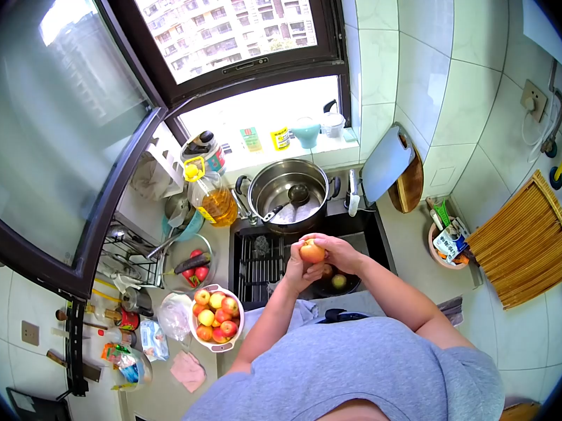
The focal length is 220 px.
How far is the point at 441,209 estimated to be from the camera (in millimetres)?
694

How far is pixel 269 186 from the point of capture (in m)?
0.914

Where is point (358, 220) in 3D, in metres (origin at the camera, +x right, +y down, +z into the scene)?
(0.391, 0.052, 1.033)

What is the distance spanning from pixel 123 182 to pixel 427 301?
0.799m

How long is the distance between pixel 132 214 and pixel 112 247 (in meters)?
0.311

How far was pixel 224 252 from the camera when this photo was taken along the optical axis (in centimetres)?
90.5

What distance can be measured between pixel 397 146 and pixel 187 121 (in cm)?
88.4

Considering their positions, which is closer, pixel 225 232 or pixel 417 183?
pixel 417 183

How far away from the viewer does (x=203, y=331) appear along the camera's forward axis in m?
0.633

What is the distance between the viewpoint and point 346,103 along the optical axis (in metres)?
0.819

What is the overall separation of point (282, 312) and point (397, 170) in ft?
2.018

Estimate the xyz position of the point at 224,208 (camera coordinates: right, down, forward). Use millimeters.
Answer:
(-255, -10, 947)

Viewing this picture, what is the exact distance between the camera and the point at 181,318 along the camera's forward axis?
0.681m

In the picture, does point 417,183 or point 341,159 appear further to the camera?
point 341,159

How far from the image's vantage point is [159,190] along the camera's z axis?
78.6cm

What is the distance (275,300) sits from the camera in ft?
1.537

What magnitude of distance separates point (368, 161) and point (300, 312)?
2.293ft

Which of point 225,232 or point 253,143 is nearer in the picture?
point 253,143

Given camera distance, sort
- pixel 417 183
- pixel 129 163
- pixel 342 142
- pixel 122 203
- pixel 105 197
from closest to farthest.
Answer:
pixel 105 197, pixel 129 163, pixel 417 183, pixel 122 203, pixel 342 142

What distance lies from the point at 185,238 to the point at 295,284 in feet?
1.985

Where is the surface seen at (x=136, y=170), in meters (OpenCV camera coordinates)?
(-0.609, -0.170, 0.753)

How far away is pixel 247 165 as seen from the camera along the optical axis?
932 mm

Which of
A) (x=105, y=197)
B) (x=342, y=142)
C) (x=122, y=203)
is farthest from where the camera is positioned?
(x=342, y=142)
